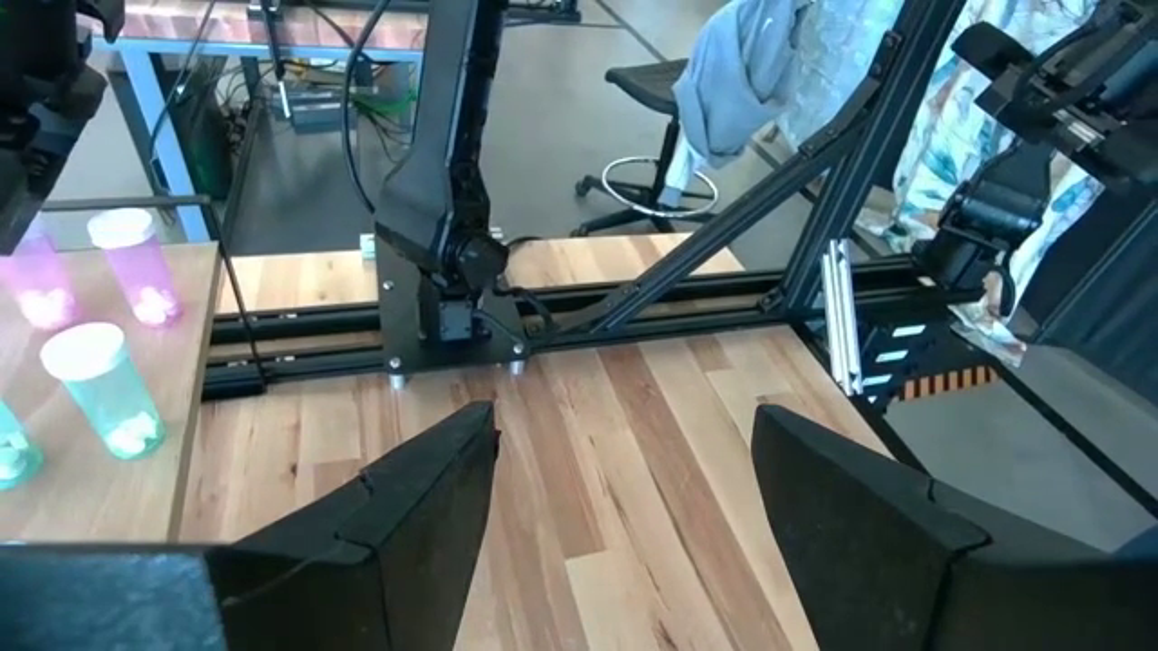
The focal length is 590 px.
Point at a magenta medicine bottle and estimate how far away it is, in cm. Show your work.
Position in the image: (122, 228)
Opposite edges: (116, 210), (154, 325)
Size in pixels = √((154 − 116)² + (325 − 210)²) = 121 px
Actual size ≈ 6.5 cm
Distance = focal length × actual size ÷ size in pixels = 590 × 6.5 ÷ 121 = 31.7 cm
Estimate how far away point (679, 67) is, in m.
2.155
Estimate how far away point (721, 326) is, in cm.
62.0
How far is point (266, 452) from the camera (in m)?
0.444
